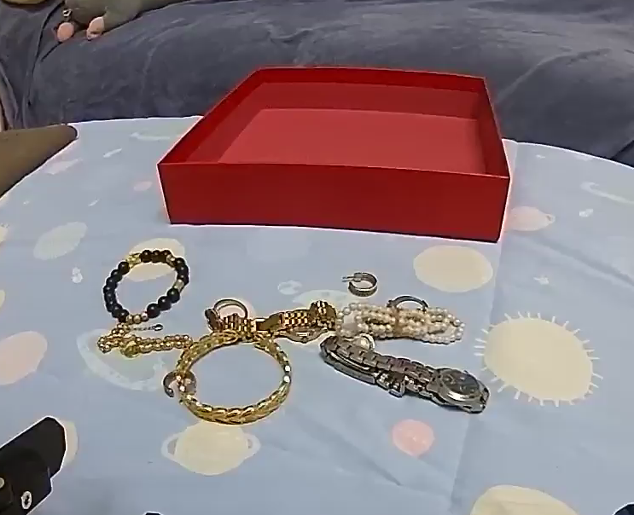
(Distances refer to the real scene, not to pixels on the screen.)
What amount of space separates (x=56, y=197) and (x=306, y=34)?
0.650 metres

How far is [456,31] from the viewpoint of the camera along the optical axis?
2.890 feet

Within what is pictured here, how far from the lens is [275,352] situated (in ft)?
0.892

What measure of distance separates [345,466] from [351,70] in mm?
427

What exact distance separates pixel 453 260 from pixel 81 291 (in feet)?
0.811

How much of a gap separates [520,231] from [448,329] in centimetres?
11.7

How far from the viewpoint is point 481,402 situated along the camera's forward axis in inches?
9.20

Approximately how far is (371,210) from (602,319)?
0.538 ft

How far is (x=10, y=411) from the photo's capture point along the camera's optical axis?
9.87 inches

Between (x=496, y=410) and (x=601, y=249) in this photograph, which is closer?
(x=496, y=410)

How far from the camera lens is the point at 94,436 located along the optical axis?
0.235 m

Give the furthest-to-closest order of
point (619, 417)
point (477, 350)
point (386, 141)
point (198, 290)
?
1. point (386, 141)
2. point (198, 290)
3. point (477, 350)
4. point (619, 417)

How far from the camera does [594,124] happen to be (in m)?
0.801

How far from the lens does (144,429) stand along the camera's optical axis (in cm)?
23.7

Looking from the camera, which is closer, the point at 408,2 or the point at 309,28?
the point at 309,28

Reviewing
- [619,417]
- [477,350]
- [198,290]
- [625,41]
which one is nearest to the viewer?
[619,417]

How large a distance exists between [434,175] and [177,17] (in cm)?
99.1

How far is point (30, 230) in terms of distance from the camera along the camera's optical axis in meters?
0.408

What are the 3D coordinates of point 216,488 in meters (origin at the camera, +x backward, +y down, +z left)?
(-0.209, 0.097, 0.046)

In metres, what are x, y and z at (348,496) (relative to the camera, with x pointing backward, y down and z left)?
(-0.202, 0.099, -0.012)

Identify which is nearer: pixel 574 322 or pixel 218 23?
pixel 574 322

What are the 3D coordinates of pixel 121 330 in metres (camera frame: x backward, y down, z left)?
(-0.296, 0.039, 0.117)

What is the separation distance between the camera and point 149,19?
110.7 centimetres
